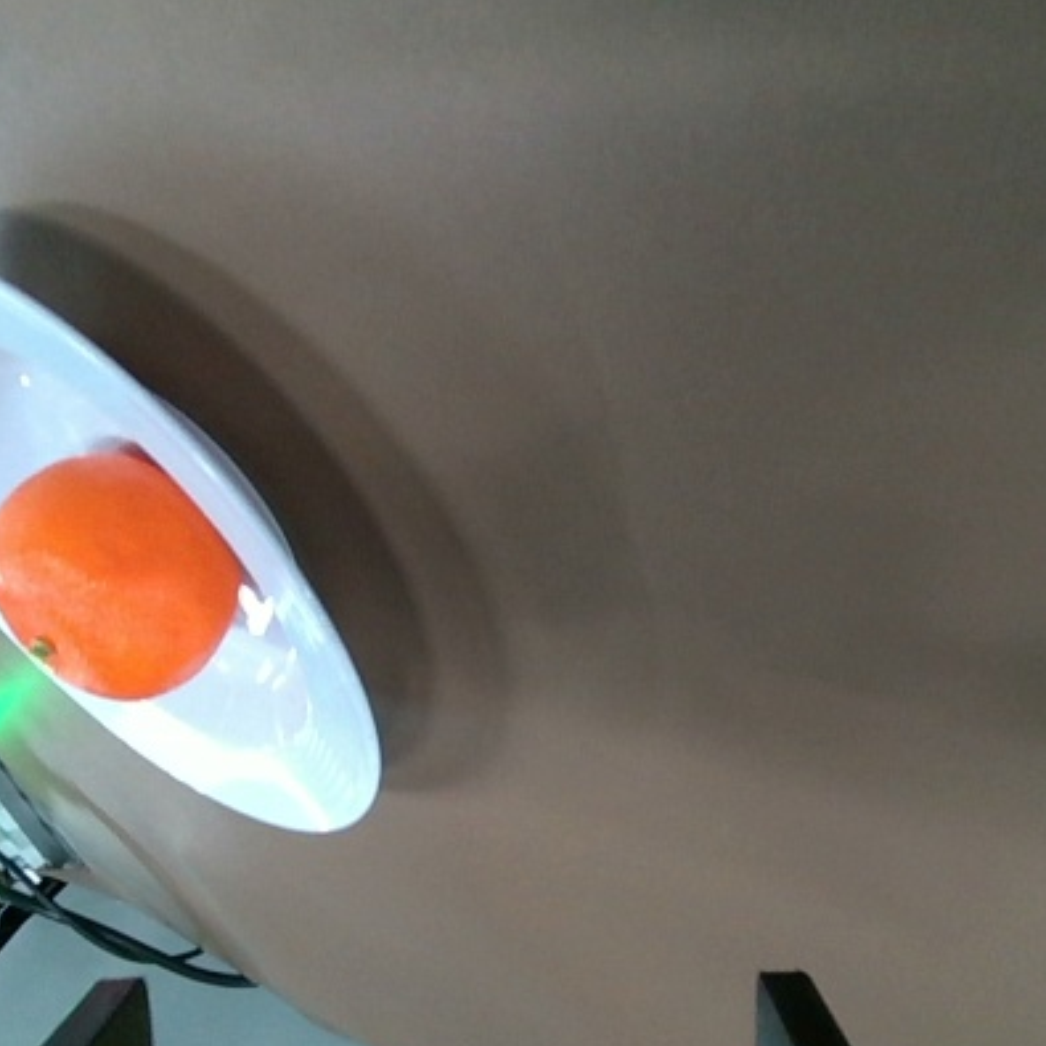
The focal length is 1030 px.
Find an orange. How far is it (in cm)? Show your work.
Pixel: (109, 573)
Edges: (20, 485), (202, 666)
Size in the image = sqrt((202 - 20)^2 + (666 - 485)^2) = 257 px
True size ≈ 7.1 cm
Distance from the camera = focal length * true size / size in the image = 1030 * 7.1 / 257 = 28.5 cm
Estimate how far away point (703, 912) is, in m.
0.308
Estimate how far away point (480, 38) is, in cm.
16.0
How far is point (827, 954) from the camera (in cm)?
28.3
